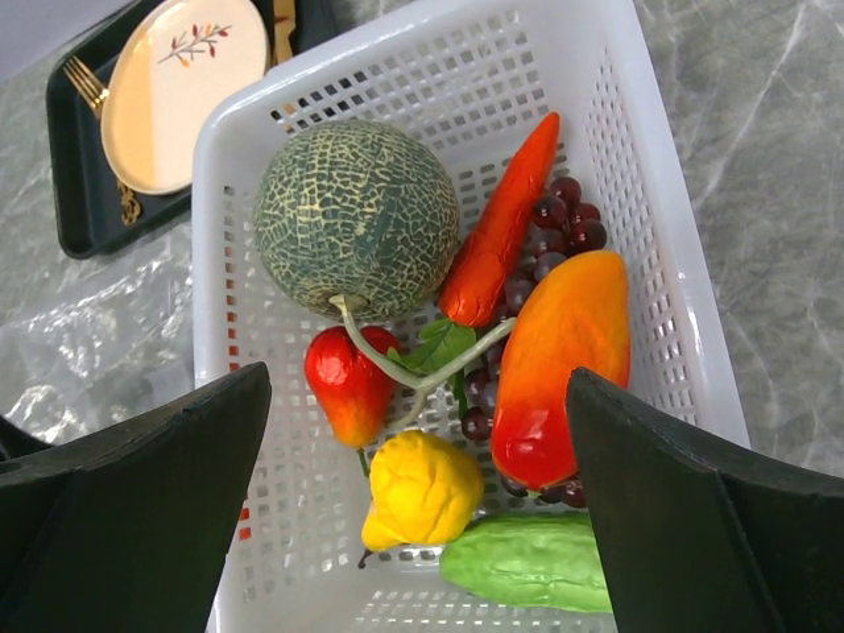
Horizontally in the image, is the green melon at 356,207 on the left or the right of the orange-red toy carrot at 488,257? Left.
Along the gripper's pointing axis, does a displacement of 0.07 metres leave the fingertips short of the plane level with the orange-red toy carrot at 488,257? Return a boolean. True
fingertips past the green melon at 356,207 after moving the gripper 0.055 metres forward? Return a boolean. False
